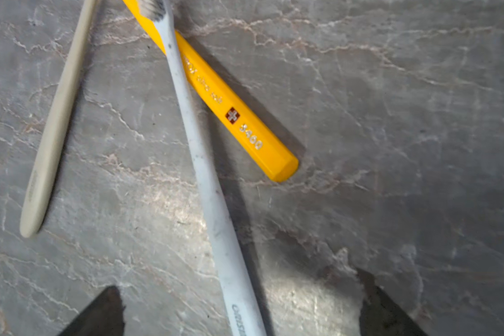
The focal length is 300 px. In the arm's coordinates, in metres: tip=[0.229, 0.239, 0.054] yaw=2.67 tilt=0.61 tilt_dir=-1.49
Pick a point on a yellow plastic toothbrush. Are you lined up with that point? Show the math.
Yellow plastic toothbrush: pixel (268, 151)
Going straight down, the gripper lands at: (273, 258)
Offset right in the picture ~ 0.001 m
Offset up in the picture ~ 0.045 m
Picture right, in the arm's axes = (cos(yaw), sin(yaw)) = (cos(2.67), sin(2.67)) = (-0.891, 0.454)
Picture up, in the arm's axes = (-sin(yaw), cos(yaw)) = (-0.454, -0.891)
Move = offset right * picture right + offset up * picture up = 0.001 * (-0.891, 0.454) + 0.045 * (-0.454, -0.891) = (-0.021, -0.040) m
Target = tip + move = (0.229, 0.239) + (-0.021, -0.040) = (0.208, 0.199) m
Length of the move = sqrt((-0.021)**2 + (-0.040)**2) = 0.045 m
Lined up (within 0.02 m)? 0.045 >= 0.02, so no
